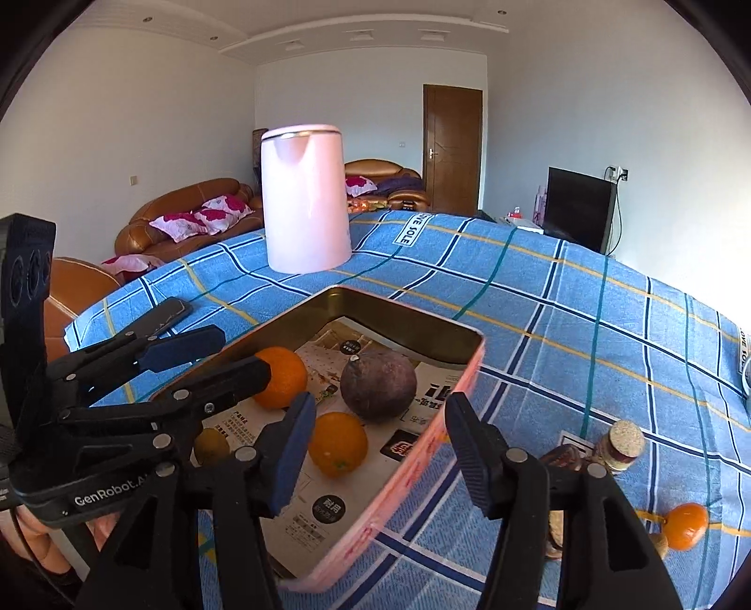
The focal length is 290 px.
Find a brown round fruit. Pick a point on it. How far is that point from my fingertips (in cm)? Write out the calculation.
Where the fingertips would meet: pixel (381, 402), depth ≈ 12.9 cm
Brown round fruit: pixel (379, 382), depth ≈ 16.8 cm
Forward = object depth − fingertip depth = 16.8 − 12.9 = 3.9 cm
Right of the fingertips ≈ -0.1 cm
Down from the fingertips ≈ -0.2 cm
Distance = √(forward² + right² + down²) = √(3.9² + (-0.1)² + (-0.2)²) = 3.9 cm
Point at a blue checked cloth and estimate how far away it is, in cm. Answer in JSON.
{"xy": [590, 344], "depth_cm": 25.4}
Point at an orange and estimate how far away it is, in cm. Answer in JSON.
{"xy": [337, 447], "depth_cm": 14.3}
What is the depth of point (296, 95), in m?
3.125
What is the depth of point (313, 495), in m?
0.143
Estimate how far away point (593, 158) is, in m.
1.247
